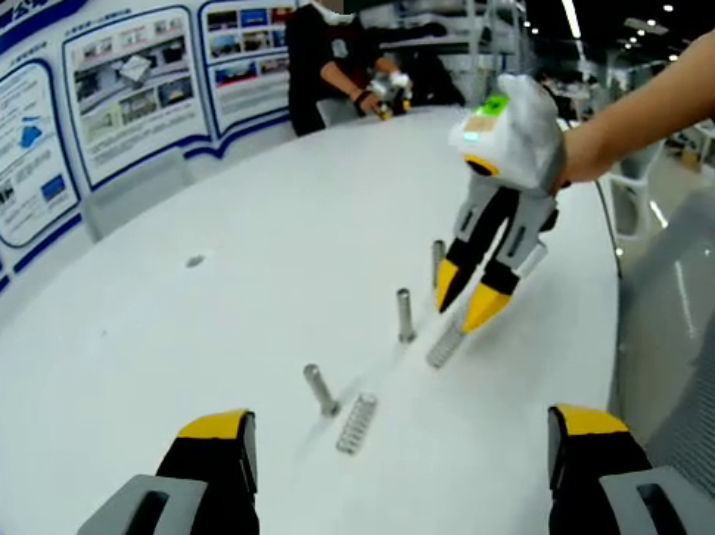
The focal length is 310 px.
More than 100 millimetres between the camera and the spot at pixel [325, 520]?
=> Yes.
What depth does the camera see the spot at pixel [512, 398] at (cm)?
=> 22.1 centimetres.
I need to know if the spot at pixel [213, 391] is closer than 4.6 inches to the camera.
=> No.
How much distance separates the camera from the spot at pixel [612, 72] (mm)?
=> 2494 millimetres.
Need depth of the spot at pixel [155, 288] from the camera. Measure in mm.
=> 456 millimetres.
